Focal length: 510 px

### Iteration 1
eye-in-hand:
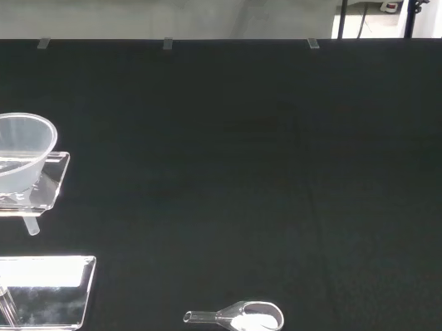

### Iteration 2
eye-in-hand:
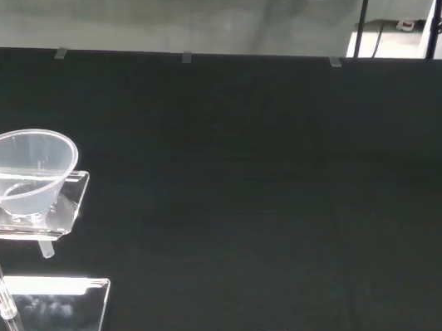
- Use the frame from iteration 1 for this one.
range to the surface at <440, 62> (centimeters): 100.2
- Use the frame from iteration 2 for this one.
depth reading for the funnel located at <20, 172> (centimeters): 45.0
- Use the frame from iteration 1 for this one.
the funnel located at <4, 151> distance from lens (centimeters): 47.5
